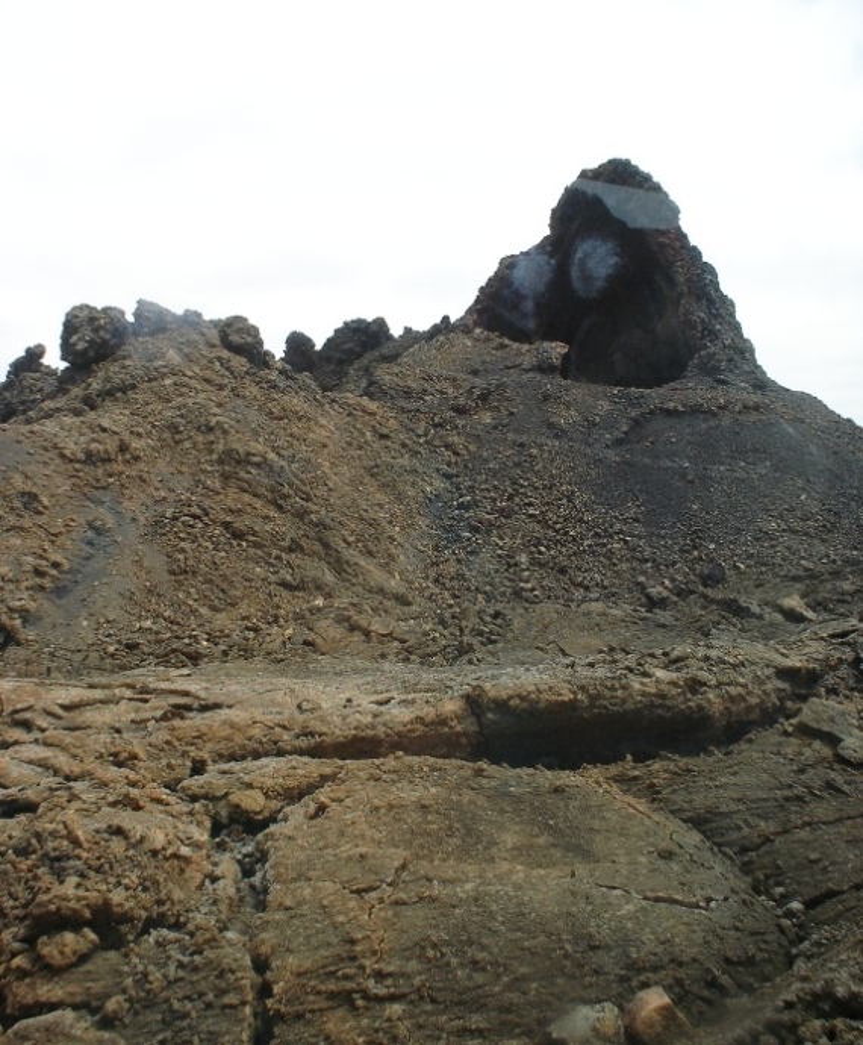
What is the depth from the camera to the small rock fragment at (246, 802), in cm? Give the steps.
Opposite edges: (227, 803), (266, 803)
True span across the line of sight ~ 23.5 cm
Apparent span = 266 - 227 = 39 px
Focal length ~ 1010 px
Distance from the camera = focal length * true span / apparent span = 1010 * 23.5 / 39 = 608.6 cm
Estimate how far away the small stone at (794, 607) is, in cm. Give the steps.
Opposite edges: (783, 597), (807, 622)
True span across the line of sight ~ 33.9 cm
Apparent span = sqrt((807 - 783)**2 + (622 - 597)**2) = 35 px
Distance from the camera = focal length * true span / apparent span = 1010 * 33.9 / 35 = 978.3 cm
